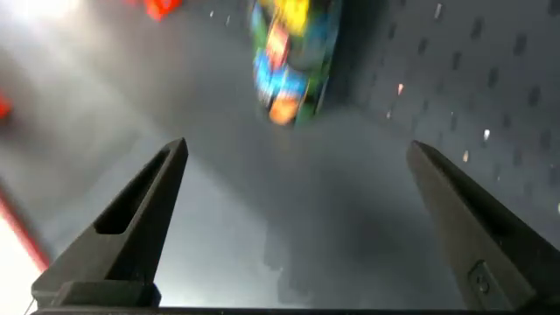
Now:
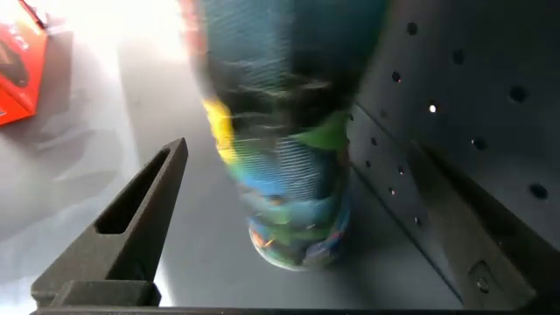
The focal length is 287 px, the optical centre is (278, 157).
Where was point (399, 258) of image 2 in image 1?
[347, 111]
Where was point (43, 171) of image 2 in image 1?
[55, 149]
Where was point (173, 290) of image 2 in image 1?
[216, 180]
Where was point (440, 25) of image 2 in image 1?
out of view
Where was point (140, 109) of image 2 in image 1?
[114, 80]
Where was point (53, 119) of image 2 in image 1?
[32, 110]
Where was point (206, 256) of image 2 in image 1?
[228, 154]
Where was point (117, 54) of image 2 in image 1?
[57, 42]
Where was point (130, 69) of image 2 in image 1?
[81, 51]
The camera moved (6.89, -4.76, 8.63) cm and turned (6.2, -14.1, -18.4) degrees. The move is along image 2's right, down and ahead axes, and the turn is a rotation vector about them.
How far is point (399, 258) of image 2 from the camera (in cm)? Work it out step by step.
Match in image 1: (347, 111)
Lens distortion: small
With the camera's turn undone = (347, 111) rotated by (-6.2, 14.1, 18.4) degrees = (434, 177)
Shift in y = 177 - 258 = -81 px
Pixels from centre = 177 - 157 = 20 px
Depth = (focal length * move down - pixels from centre * move ahead) / shift = (287 * (-4.76) - 20 * 8.63) / (-81) = (-1366.12 - 172.6) / (-81) = -1538.72 / (-81) = 19.0 cm
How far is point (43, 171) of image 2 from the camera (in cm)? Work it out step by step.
Match in image 1: (55, 149)
Lens distortion: small
With the camera's turn undone = (55, 149) rotated by (-6.2, 14.1, 18.4) degrees = (159, 129)
Shift in x = 159 - 43 = 116 px
Pixels from centre = 159 - 278 = -119 px
Depth = (focal length * move right - pixels from centre * move ahead) / shift = (287 * 6.89 - (-119) * 8.63) / 116 = (1977.43 - (-1026.97)) / 116 = 3004.4 / 116 = 25.9 cm
